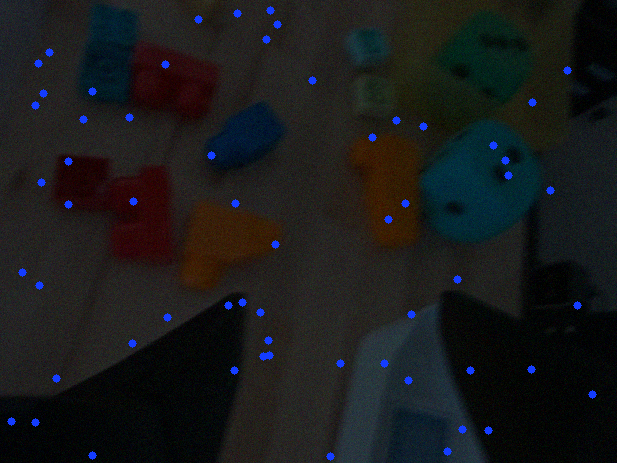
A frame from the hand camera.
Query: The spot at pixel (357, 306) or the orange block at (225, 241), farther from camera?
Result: Of the pair the spot at pixel (357, 306) and the orange block at (225, 241), the one farther out is the spot at pixel (357, 306).
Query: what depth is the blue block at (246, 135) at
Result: By my estimate, the blue block at (246, 135) is 0.316 m from the camera.
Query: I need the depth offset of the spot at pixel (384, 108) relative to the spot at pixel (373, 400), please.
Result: Along the optical axis, the spot at pixel (384, 108) lies beyond the spot at pixel (373, 400) by 0.110 m.
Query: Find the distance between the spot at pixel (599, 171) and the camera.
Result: From the lens, the spot at pixel (599, 171) is about 2.086 m away.
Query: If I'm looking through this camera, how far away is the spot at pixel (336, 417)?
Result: The distance from the camera to the spot at pixel (336, 417) comes out to 0.314 m.
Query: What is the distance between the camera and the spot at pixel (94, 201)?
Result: By my estimate, the spot at pixel (94, 201) is 0.270 m from the camera.
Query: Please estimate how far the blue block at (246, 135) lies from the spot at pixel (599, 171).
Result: The real-world distance between the blue block at (246, 135) and the spot at pixel (599, 171) is approximately 2.342 m.
